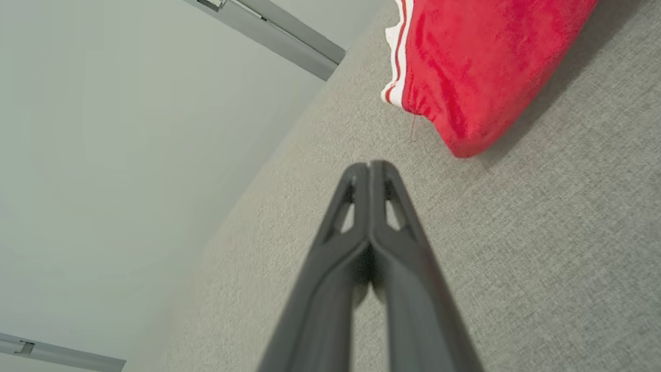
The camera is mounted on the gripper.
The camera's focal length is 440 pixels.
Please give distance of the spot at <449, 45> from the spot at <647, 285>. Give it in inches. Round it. The distance is about 5 in.
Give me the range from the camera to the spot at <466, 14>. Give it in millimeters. Roughly 182 mm.
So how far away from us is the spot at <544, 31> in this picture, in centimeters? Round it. 17 cm, roughly.
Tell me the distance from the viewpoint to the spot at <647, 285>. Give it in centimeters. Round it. Estimated at 13 cm.
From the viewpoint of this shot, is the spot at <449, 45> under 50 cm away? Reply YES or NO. YES.
